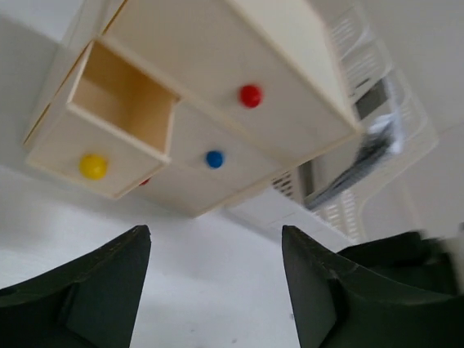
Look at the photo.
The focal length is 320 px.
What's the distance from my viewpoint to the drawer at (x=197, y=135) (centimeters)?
30.3 centimeters
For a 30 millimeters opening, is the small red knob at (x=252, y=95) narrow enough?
yes
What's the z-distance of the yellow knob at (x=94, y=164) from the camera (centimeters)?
21.7 centimeters
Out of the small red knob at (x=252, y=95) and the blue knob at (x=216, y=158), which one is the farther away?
the blue knob
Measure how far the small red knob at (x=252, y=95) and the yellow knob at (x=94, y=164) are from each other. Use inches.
5.1 inches
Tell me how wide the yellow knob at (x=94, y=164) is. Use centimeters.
1.8 centimeters
